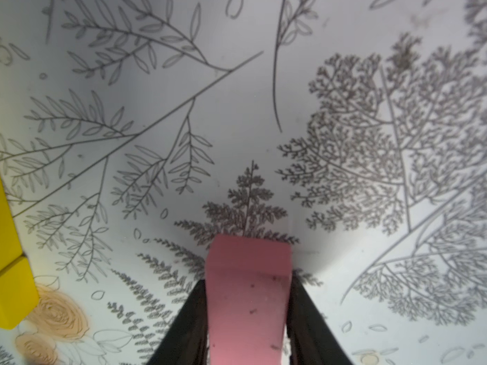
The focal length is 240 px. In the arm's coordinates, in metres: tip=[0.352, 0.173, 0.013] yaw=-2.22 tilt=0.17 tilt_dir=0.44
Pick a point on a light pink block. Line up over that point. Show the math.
Light pink block: at (248, 265)
Where the gripper would land: (247, 291)
Gap right in the image: about 0.001 m
Gap up in the image: about 0.016 m
Image right, in the arm's axes = (cos(yaw), sin(yaw)) = (cos(-2.22), sin(-2.22)) = (-0.605, -0.797)
Image up, in the arm's axes = (-sin(yaw), cos(yaw)) = (0.797, -0.605)
Move = gap right * image right + gap up * image up = 0.001 * (-0.605, -0.797) + 0.016 * (0.797, -0.605) = (0.012, -0.010) m
New position = tip + move = (0.352, 0.173) + (0.012, -0.010) = (0.364, 0.163) m
Distance to move = sqrt(0.012^2 + (-0.010)^2) = 0.016 m
Lined up already (within 0.02 m)? 0.016 < 0.02, so yes
